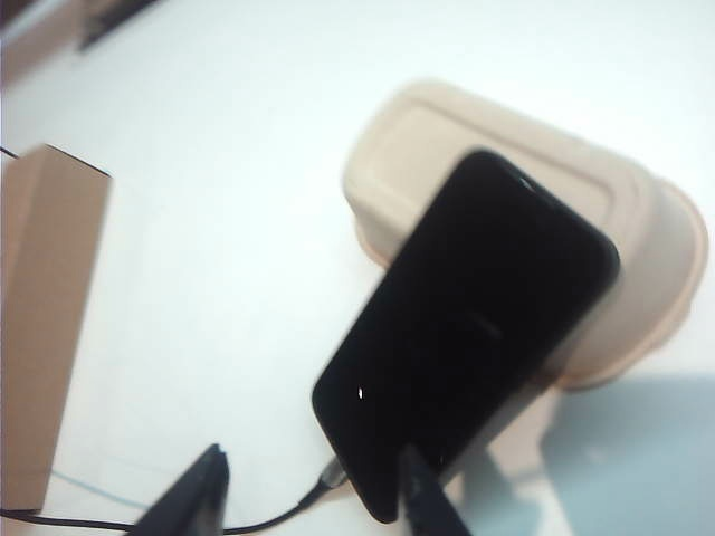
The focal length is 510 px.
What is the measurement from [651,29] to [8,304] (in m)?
0.466

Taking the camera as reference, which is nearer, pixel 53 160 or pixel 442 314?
pixel 442 314

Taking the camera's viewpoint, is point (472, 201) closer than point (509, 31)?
Yes

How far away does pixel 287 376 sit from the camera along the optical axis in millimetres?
316

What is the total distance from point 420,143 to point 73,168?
35.3cm

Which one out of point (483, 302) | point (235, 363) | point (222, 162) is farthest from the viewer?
point (222, 162)

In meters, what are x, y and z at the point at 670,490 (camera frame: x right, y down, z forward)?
(0.123, 0.090, 0.204)

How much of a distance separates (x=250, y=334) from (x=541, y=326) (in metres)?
0.210

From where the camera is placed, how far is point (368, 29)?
1.237ft

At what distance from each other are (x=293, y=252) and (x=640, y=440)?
226 millimetres

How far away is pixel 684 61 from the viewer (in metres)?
0.254

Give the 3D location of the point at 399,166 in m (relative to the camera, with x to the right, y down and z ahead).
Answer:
(0.018, -0.051, 0.259)

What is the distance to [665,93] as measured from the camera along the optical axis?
25.4 centimetres

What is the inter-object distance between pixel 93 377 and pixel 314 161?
25.1cm

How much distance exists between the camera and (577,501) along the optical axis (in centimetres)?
22.0

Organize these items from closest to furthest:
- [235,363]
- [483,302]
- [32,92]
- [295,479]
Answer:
[483,302] → [295,479] → [235,363] → [32,92]

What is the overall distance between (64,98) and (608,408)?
65.6cm

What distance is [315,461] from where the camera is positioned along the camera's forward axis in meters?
0.288

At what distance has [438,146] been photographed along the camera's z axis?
0.821 feet

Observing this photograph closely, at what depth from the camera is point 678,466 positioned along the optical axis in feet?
0.675

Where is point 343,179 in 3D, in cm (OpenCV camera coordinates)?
(-1.1, -4.8, 27.8)

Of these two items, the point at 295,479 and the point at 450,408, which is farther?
the point at 295,479

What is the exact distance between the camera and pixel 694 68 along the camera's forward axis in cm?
25.0
